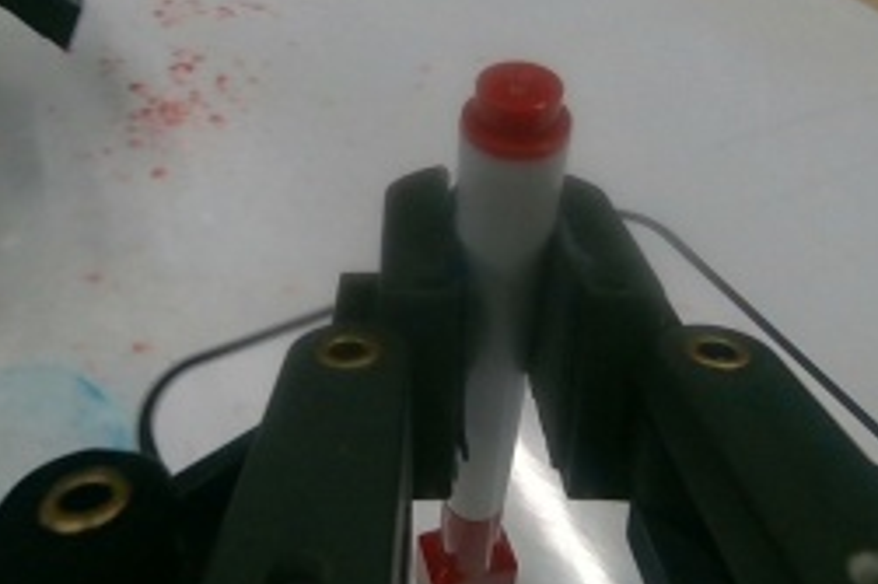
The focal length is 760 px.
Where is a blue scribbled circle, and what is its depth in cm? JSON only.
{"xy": [33, 414], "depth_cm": 17.7}
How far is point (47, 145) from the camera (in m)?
0.25
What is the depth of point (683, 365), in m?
0.07
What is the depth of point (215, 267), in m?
0.21
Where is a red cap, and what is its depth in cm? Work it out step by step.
Location: (515, 117)
Opposite edges: (463, 111), (564, 111)
Apparent size = 564 − 463 = 101 px
Actual size ≈ 1.0 cm
Depth = focal length × actual size / apparent size = 760 × 1.0 / 101 = 7.5 cm
